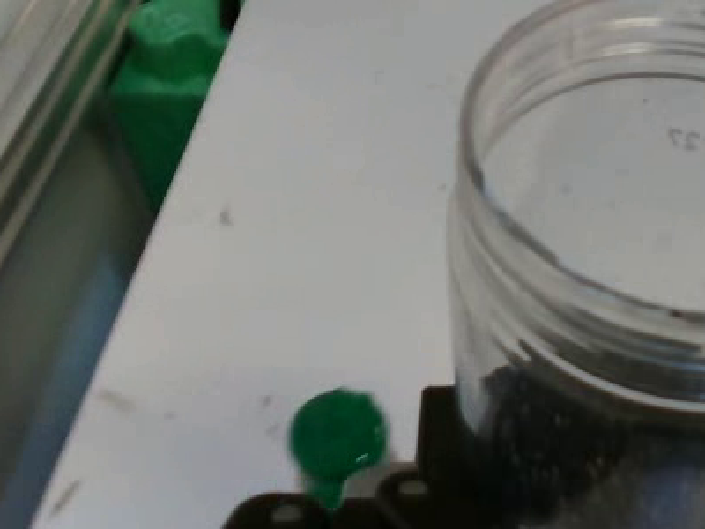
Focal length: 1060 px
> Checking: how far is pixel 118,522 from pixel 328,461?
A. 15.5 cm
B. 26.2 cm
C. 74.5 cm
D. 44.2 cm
A
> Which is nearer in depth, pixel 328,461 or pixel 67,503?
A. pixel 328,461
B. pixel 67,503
A
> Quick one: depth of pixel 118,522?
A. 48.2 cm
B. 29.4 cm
A
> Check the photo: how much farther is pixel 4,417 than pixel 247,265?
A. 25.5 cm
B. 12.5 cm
A
